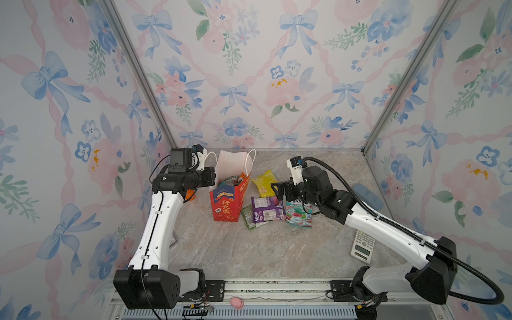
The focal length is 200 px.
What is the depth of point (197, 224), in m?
0.926
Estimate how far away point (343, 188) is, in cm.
106.2
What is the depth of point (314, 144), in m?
1.246
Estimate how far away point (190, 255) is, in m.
0.839
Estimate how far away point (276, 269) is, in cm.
80.7
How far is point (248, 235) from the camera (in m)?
0.899
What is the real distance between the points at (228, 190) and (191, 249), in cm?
32.8
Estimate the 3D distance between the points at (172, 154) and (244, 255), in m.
0.522
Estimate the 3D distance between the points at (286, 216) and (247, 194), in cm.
23.5
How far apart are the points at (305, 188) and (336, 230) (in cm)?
44.3
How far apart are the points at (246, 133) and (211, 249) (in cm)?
66.2
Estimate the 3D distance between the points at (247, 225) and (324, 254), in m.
0.353
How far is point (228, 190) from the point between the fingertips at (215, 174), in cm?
8.2
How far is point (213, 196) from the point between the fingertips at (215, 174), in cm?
8.8
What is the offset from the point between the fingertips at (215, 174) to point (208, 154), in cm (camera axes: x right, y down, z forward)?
-0.9, -7.3, -6.4
